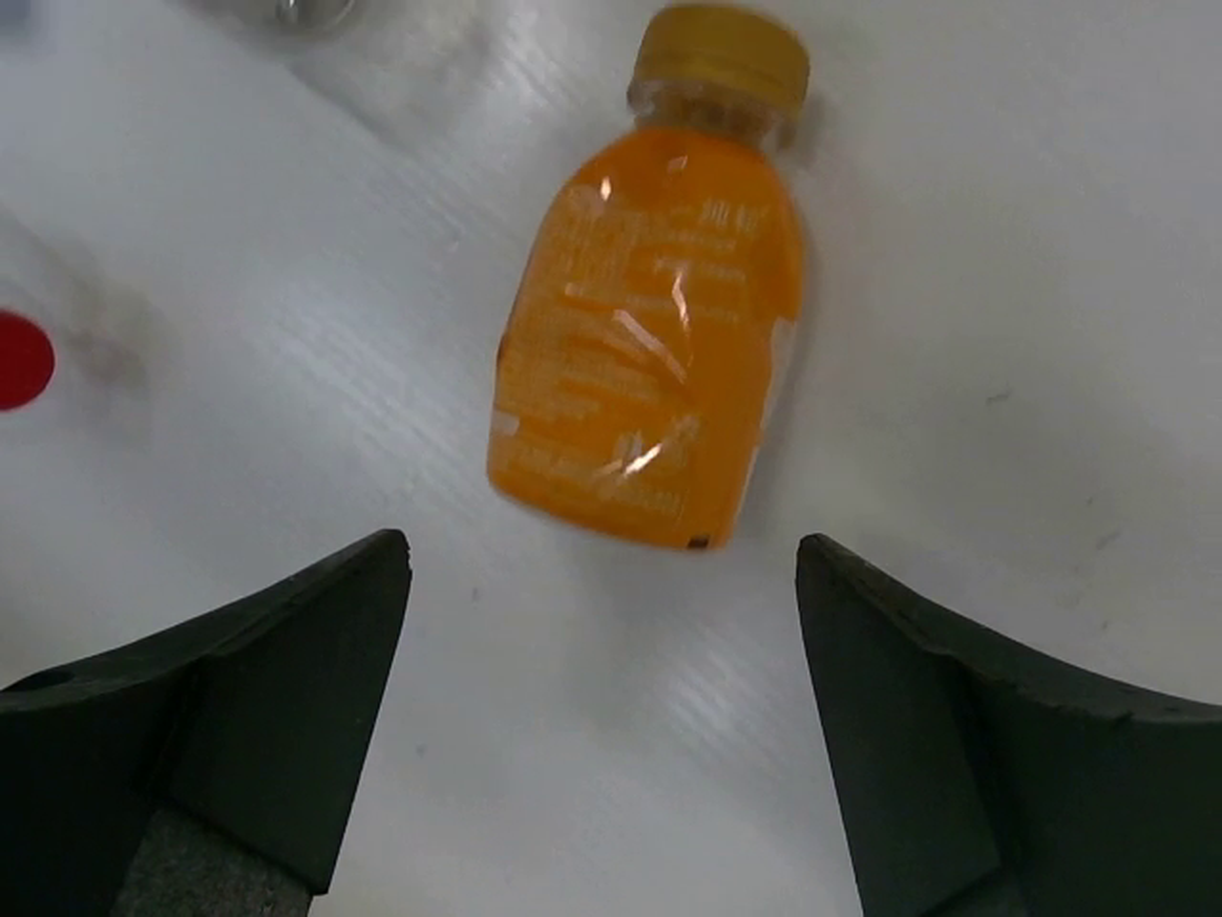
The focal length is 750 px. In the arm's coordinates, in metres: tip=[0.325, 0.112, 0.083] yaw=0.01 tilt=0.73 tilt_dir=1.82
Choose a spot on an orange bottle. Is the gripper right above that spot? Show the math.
Orange bottle: at (650, 344)
Going straight down, the gripper lands at: (611, 534)
Gap right in the picture ≈ 0.007 m
Gap up in the picture ≈ 0.040 m
Picture right, in the arm's axes = (cos(yaw), sin(yaw)) = (cos(0.01), sin(0.01)) = (1.000, 0.010)
Picture up, in the arm's axes = (-sin(yaw), cos(yaw)) = (-0.010, 1.000)
Move = gap right · picture right + gap up · picture up = 0.007 · (1.000, 0.010) + 0.040 · (-0.010, 1.000) = (0.007, 0.040) m
New position = tip + move = (0.325, 0.112) + (0.007, 0.040) = (0.332, 0.152) m
Distance to move = √(0.007² + 0.040²) = 0.041 m
Lined up (within 0.02 m)? 0.041 ≥ 0.02, so no
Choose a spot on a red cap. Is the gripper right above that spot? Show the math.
Red cap: at (16, 360)
Going straight down, the gripper lands at: (611, 534)
Gap right in the picture ≈ -0.192 m
Gap up in the picture ≈ 0.034 m
Picture right, in the arm's axes = (cos(yaw), sin(yaw)) = (cos(0.01), sin(0.01)) = (1.000, 0.010)
Picture up, in the arm's axes = (-sin(yaw), cos(yaw)) = (-0.010, 1.000)
Move = gap right · picture right + gap up · picture up = -0.192 · (1.000, 0.010) + 0.034 · (-0.010, 1.000) = (-0.192, 0.032) m
New position = tip + move = (0.325, 0.112) + (-0.192, 0.032) = (0.133, 0.144) m
Distance to move = √((-0.192)² + 0.032²) = 0.195 m
Lined up (within 0.02 m)? 0.195 ≥ 0.02, so no
